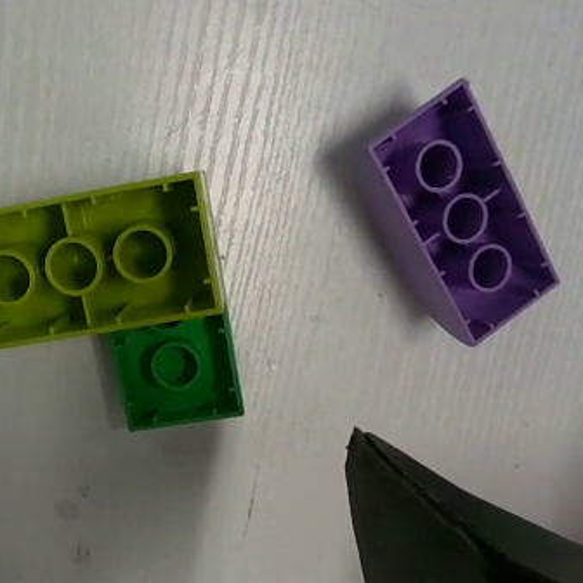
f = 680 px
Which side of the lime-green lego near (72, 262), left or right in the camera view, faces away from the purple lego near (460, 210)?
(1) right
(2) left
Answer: 2
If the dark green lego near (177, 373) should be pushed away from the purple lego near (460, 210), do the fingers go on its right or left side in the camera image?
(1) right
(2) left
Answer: 1
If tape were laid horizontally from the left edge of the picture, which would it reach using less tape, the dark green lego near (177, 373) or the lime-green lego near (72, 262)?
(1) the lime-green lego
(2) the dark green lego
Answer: 1
